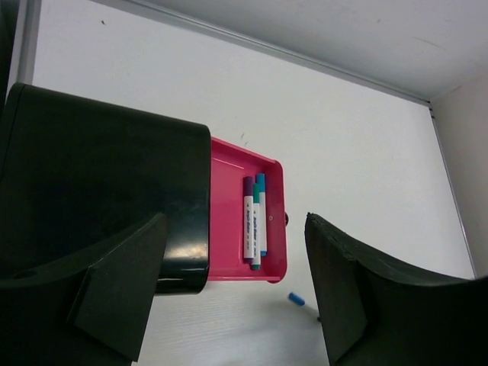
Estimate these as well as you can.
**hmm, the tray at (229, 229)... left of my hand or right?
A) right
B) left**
B) left

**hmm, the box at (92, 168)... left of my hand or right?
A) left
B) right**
A) left

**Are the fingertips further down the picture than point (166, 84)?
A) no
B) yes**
B) yes

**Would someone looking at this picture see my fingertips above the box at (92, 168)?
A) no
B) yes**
A) no

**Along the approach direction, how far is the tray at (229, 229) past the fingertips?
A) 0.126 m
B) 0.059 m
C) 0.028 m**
A) 0.126 m

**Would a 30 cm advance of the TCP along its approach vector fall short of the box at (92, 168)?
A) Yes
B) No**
B) No

